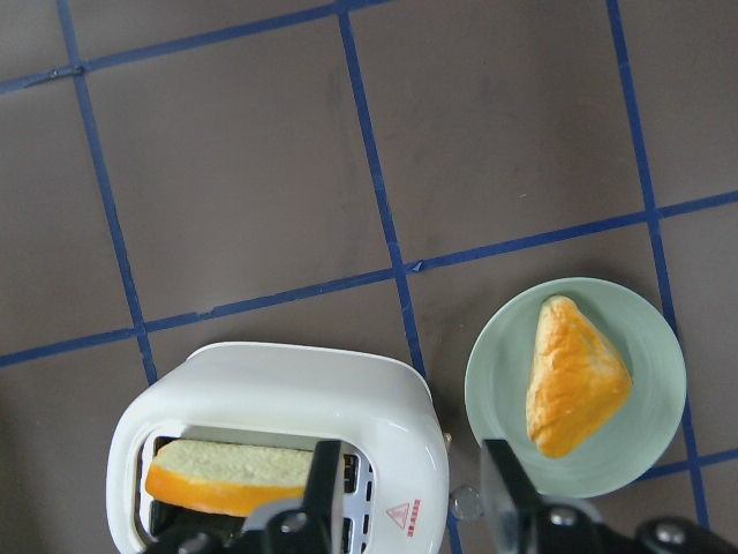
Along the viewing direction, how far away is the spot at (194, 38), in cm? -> Around 47.5 centimeters.
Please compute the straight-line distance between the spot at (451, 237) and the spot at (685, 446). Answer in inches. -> They're about 11.9 inches apart.
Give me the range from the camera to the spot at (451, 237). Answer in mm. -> Depth: 493 millimeters.
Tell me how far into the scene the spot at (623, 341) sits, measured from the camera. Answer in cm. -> Depth: 49.6 centimeters.
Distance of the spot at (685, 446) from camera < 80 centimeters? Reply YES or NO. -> YES
